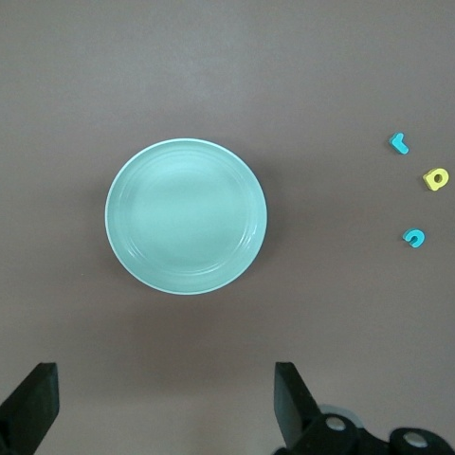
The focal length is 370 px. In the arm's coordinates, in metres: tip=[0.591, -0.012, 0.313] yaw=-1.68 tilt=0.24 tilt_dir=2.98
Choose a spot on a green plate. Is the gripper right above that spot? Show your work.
Green plate: pixel (186, 215)
Spot straight below the gripper: (184, 201)
Gap right in the picture ≈ 0.001 m
Gap up in the picture ≈ -0.019 m
Picture right, in the arm's axes = (cos(yaw), sin(yaw)) = (cos(-1.68), sin(-1.68)) = (-0.109, -0.994)
Picture up, in the arm's axes = (-sin(yaw), cos(yaw)) = (0.994, -0.109)
Move = gap right · picture right + gap up · picture up = 0.001 · (-0.109, -0.994) + (-0.019) · (0.994, -0.109) = (-0.019, 0.001) m
Target = tip + move = (0.591, -0.012) + (-0.019, 0.001) = (0.572, -0.011) m
Distance to move = √((-0.019)² + 0.001²) = 0.019 m
Lined up (within 0.02 m)? 0.019 < 0.02, so yes
